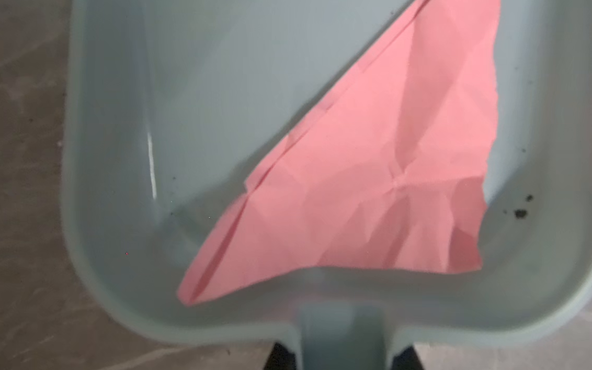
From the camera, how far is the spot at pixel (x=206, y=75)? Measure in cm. approximately 10.3 centimetres
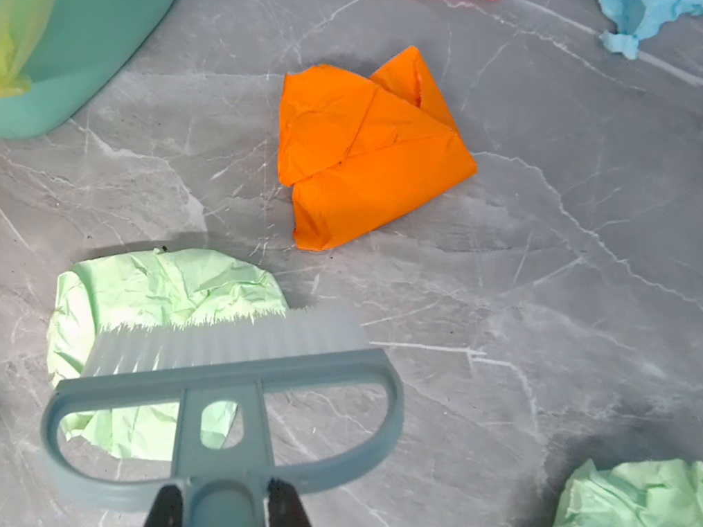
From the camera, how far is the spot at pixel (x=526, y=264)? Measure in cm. approximately 29.0 centimetres
